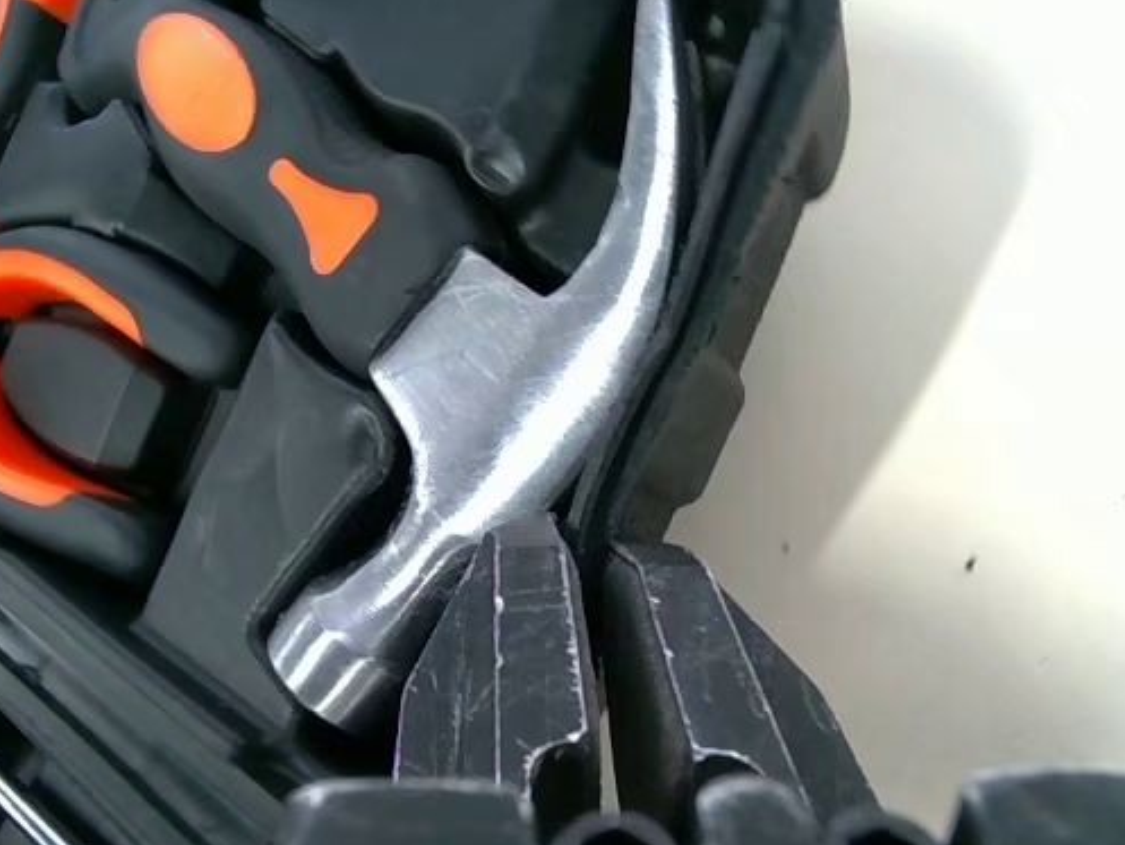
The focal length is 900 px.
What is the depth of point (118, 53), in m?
0.156
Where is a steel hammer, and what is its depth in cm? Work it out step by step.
Position in the image: (483, 417)
Edges: (288, 686), (683, 136)
Size in pixels = sqrt((683 - 288)^2 + (686 - 136)^2) = 677 px
True size: about 8.5 cm
Distance = focal length * true size / size in pixels = 900 * 8.5 / 677 = 11.3 cm
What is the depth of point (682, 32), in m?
0.105
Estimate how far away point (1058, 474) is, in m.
0.115
